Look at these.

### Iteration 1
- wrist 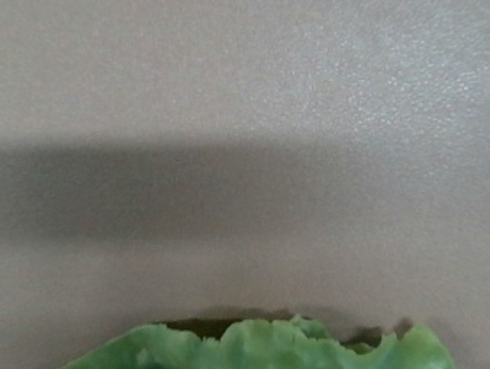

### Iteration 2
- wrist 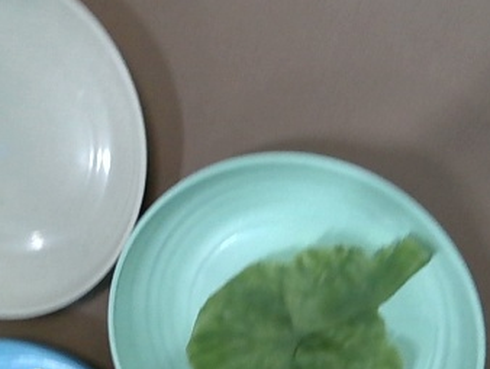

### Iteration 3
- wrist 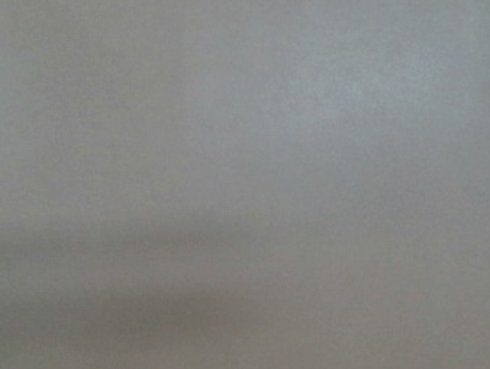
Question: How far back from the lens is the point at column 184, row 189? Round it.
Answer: 0.66 m

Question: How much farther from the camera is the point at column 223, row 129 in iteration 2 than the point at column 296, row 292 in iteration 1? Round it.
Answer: 0.14 m

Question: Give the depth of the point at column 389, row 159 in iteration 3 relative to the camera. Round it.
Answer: 0.64 m

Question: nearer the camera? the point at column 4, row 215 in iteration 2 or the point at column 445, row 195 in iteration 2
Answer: the point at column 445, row 195 in iteration 2

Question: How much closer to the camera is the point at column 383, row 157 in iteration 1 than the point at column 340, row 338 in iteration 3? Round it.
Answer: 0.50 m

